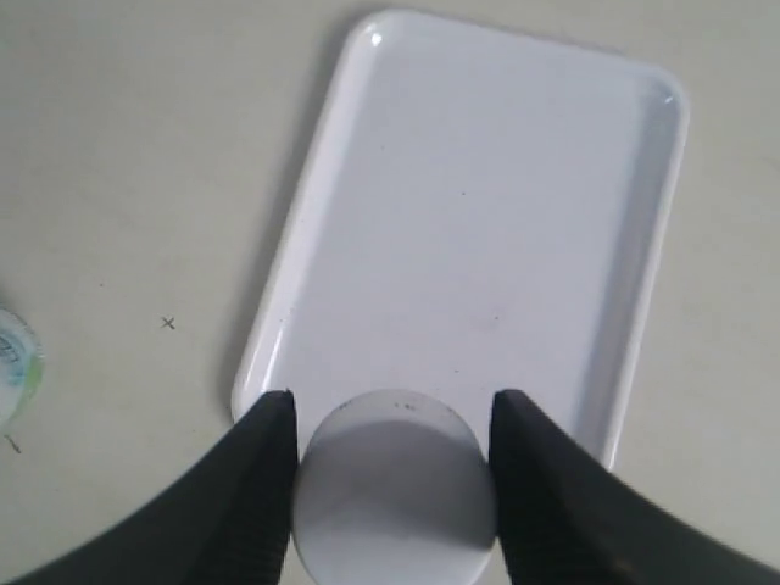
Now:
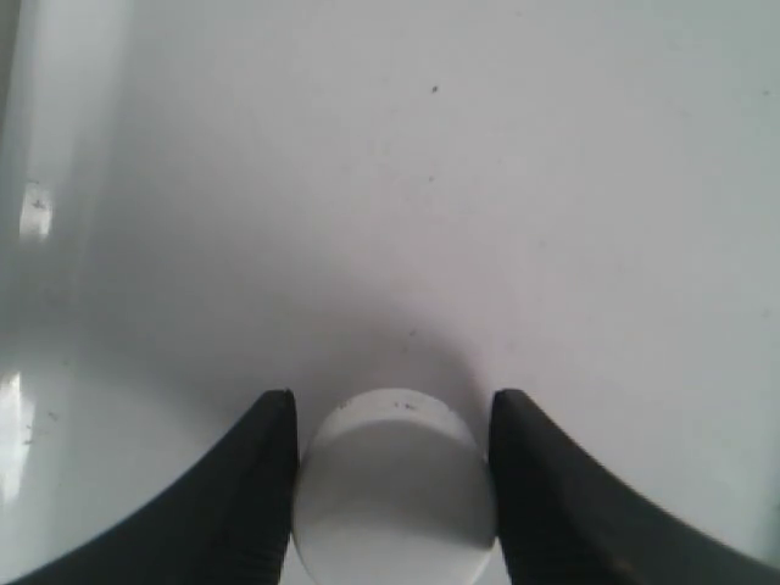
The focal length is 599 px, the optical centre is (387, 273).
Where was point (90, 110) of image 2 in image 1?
[337, 183]
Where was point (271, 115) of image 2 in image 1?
[410, 191]
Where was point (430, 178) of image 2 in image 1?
[471, 220]
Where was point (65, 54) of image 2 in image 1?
[331, 161]
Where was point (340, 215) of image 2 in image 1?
[434, 232]
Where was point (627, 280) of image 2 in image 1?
[545, 265]
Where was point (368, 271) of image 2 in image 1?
[443, 254]
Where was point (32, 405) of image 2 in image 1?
[295, 299]
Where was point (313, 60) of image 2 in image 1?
[429, 172]
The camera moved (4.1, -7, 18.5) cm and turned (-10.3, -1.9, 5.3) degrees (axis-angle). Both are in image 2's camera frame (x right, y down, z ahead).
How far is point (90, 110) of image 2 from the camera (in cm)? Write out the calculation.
In image 1: (337, 183)
Lens distortion: small
Corrected for the turn = (337, 183) rotated by (10.3, 1.9, -5.3) degrees = (342, 73)
Disparity in x = 342 - 90 = 252 px
Pixels from centre = 342 - 387 = -45 px
Depth = (focal length × move right - pixels from centre × move ahead) / disparity = (599 × 4.1 - (-45) × 18.5) / 252 = (2455.9 - (-832.5)) / 252 = 3288.4 / 252 = 13.0 cm
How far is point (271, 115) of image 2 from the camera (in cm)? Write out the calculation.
In image 1: (410, 191)
Lens distortion: small
Corrected for the turn = (410, 191) rotated by (10.3, 1.9, -5.3) degrees = (418, 74)
Disparity in x = 418 - 271 = 147 px
Pixels from centre = 418 - 387 = 31 px
Depth = (focal length × move right - pixels from centre × move ahead) / disparity = (599 × 4.1 - 31 × 18.5) / 147 = (2455.9 - 573.5) / 147 = 1882.4 / 147 = 12.8 cm
